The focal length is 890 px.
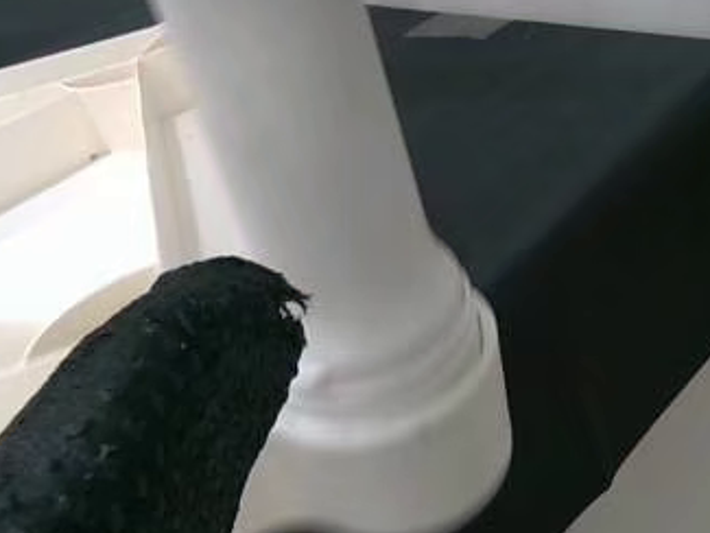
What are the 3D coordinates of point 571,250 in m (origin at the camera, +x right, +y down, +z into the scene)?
(0.090, -0.007, 0.366)

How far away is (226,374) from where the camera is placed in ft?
0.283

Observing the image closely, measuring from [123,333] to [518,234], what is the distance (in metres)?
0.293

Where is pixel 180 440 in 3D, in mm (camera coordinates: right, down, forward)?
(-14, 14, 76)

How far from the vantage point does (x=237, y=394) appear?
0.288 ft

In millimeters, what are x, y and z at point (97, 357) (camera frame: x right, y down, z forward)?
(-22, 8, 81)

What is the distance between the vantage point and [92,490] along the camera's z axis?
0.067 m

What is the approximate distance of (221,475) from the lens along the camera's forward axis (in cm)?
8.3

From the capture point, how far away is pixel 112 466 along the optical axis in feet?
0.225

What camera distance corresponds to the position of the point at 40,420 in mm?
73

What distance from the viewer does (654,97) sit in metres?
0.427

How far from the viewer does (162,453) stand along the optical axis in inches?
2.90

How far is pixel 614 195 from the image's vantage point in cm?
38.5
